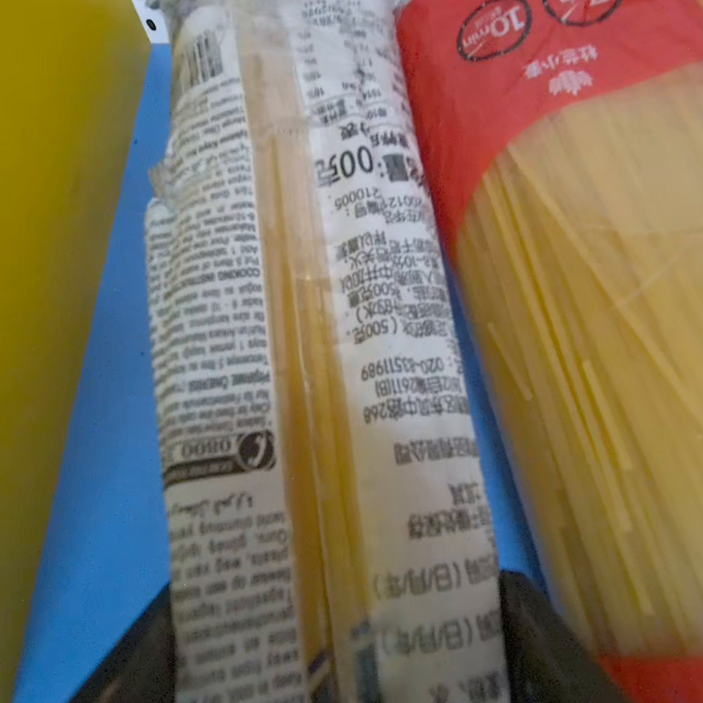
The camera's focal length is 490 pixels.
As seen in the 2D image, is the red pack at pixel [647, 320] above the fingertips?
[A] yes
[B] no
A
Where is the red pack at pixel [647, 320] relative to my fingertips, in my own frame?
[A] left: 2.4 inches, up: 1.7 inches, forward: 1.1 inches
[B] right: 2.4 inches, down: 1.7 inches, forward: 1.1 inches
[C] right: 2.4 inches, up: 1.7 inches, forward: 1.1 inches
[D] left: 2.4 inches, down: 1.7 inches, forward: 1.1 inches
C
